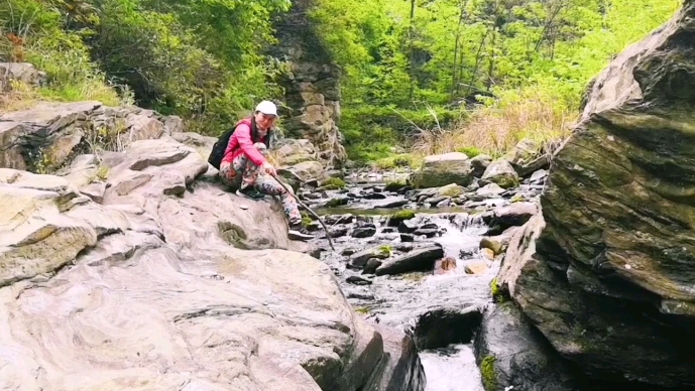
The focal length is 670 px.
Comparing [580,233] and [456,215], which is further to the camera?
[456,215]

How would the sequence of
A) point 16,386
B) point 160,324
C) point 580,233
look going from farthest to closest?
1. point 580,233
2. point 160,324
3. point 16,386

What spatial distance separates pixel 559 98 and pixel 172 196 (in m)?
17.9

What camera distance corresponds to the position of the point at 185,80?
18.9 meters

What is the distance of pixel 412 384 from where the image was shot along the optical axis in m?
6.80

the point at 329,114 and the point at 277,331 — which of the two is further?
the point at 329,114

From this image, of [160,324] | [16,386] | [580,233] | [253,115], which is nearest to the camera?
[16,386]

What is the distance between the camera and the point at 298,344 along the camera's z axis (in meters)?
5.35

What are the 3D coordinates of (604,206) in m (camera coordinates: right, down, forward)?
(2.36, 0.10, 5.93)

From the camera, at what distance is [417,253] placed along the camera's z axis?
1105 centimetres

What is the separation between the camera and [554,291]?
22.9ft

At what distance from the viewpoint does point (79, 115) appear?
38.9ft

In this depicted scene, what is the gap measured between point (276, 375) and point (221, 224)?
4536 millimetres

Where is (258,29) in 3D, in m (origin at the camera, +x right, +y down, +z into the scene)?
(-2.96, -5.59, 22.87)

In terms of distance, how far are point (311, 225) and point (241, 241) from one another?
672 centimetres

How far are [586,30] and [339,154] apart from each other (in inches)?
501

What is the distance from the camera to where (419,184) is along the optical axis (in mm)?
20849

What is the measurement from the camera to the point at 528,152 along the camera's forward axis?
20.6 m

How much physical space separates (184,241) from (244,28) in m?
14.4

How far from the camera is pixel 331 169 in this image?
30.2 meters

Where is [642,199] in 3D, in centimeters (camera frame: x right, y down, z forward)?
(261, 3, 571)

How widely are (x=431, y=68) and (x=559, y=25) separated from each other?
722 centimetres

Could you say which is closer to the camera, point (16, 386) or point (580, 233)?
point (16, 386)
